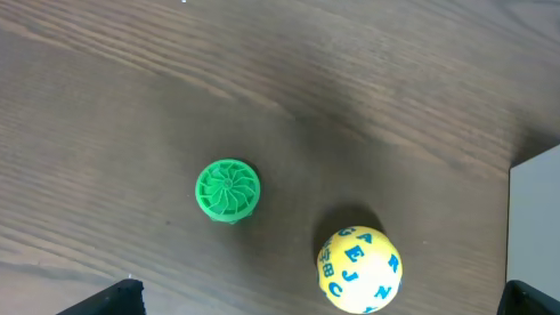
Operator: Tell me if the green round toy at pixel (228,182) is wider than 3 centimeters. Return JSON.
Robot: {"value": true}
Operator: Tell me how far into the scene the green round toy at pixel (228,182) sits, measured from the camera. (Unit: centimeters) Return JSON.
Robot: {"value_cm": 30.3}
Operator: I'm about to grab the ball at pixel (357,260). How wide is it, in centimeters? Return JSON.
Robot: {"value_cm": 6.2}
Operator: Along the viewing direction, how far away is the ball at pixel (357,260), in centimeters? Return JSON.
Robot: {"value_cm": 26.3}
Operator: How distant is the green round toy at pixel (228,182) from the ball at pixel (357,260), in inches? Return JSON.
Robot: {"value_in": 4.8}
